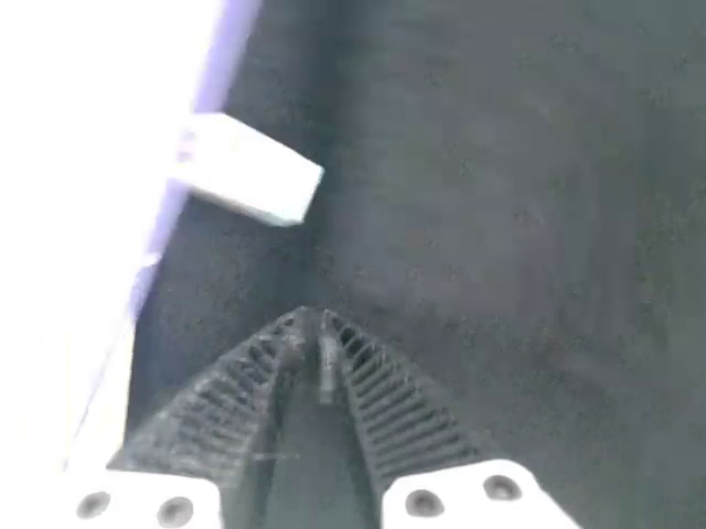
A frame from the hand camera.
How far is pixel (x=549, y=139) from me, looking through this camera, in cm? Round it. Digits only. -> 16
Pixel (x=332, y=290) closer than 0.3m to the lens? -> Yes.
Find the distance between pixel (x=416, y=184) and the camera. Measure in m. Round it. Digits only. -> 0.16
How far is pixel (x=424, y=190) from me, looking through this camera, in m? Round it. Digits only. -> 0.16
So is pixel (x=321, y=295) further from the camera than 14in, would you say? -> No.
